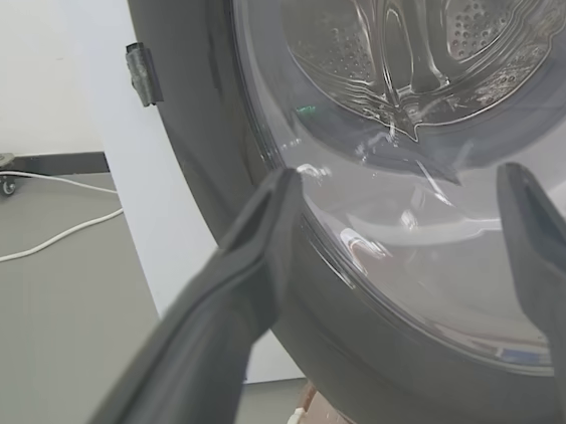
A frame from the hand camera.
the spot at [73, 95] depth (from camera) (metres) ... 1.10
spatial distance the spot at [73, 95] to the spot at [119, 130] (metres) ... 0.70
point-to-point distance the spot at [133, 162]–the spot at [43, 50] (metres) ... 0.70
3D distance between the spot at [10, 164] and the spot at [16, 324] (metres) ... 0.45
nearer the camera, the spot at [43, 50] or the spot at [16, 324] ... spot at [16, 324]
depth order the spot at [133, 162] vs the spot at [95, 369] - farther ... spot at [95, 369]
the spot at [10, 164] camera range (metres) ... 1.21
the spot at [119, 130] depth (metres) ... 0.47
